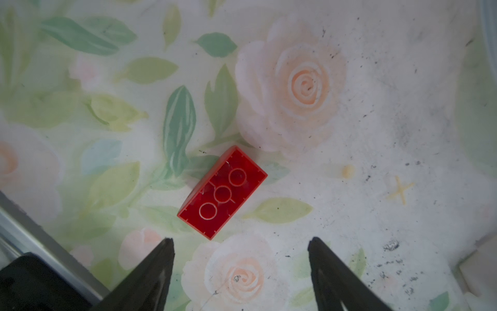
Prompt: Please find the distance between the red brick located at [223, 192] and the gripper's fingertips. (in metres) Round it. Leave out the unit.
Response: 0.04

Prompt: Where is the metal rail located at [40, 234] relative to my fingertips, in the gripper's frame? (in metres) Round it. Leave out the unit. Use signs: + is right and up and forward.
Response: (-0.16, -0.03, 0.03)

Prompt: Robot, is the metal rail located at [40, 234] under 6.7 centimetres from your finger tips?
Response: No.

